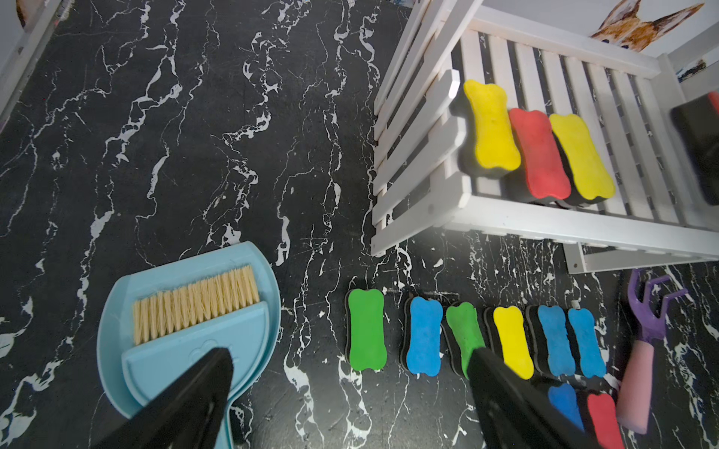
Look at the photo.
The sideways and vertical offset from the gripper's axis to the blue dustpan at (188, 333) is 0.15 meters to the left and 0.10 meters down.
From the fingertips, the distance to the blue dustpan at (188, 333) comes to 0.20 meters.
